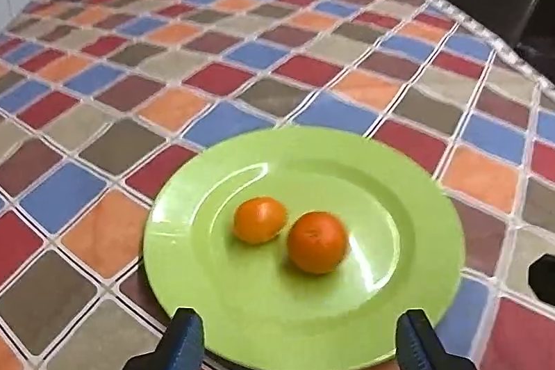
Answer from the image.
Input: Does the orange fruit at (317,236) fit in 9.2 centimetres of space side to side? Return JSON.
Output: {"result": true}
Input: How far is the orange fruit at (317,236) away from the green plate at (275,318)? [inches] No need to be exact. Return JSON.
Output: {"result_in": 2}
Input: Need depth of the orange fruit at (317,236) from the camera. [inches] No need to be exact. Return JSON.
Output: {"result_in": 11}
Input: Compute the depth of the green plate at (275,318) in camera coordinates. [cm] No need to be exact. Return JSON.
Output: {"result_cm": 25}
